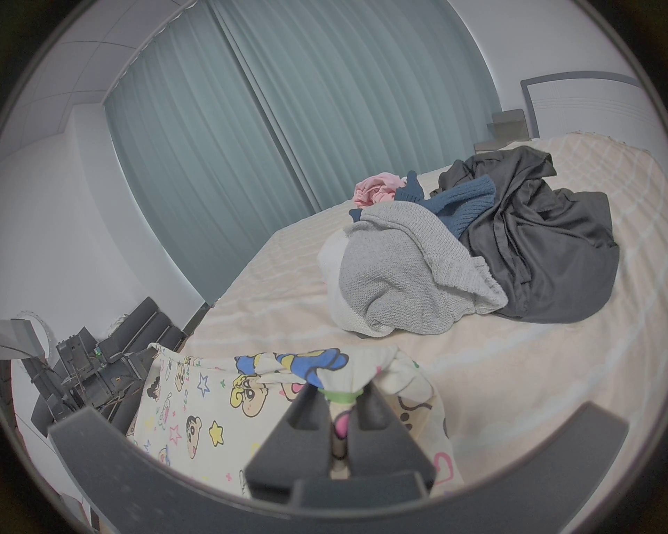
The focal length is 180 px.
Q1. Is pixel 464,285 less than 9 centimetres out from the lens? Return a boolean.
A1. false

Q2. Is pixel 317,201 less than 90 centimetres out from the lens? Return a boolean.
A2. false

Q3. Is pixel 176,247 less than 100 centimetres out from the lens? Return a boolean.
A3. false

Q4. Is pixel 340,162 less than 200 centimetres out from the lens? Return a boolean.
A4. true

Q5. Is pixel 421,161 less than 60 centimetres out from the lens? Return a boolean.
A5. false

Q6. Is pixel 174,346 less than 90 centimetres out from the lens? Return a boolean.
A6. false

